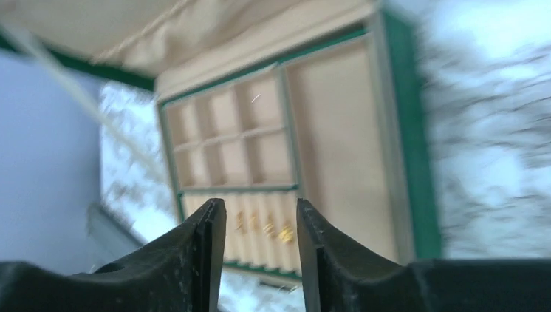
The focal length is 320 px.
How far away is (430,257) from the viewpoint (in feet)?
0.65

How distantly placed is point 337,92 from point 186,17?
10.7 centimetres

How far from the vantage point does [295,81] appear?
0.22 m

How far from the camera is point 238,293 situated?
368 millimetres

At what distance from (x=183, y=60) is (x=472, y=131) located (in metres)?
0.22

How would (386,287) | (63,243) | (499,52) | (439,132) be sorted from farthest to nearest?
(63,243) → (439,132) → (499,52) → (386,287)

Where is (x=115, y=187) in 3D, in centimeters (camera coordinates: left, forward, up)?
(27.1, 53.7, -5.3)

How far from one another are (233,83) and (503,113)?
17.8cm

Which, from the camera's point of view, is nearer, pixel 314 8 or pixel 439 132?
pixel 314 8

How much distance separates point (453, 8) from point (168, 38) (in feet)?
0.61

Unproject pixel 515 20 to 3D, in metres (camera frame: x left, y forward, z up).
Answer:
(-0.134, 0.180, 0.075)

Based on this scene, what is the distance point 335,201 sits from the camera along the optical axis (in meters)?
0.22

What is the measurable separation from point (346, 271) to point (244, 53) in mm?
194

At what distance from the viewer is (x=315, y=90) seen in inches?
8.57

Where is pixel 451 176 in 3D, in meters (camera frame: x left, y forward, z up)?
(-0.116, 0.211, -0.013)

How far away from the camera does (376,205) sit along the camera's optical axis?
0.668 ft

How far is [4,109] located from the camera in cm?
47.2

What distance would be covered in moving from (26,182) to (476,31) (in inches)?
25.14

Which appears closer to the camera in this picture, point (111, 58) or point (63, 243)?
point (111, 58)

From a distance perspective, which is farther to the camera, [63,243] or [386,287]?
[63,243]

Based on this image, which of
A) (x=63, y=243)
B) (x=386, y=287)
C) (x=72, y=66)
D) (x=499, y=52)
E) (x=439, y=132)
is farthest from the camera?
(x=63, y=243)

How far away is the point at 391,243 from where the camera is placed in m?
0.20

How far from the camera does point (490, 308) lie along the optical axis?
0.099 ft
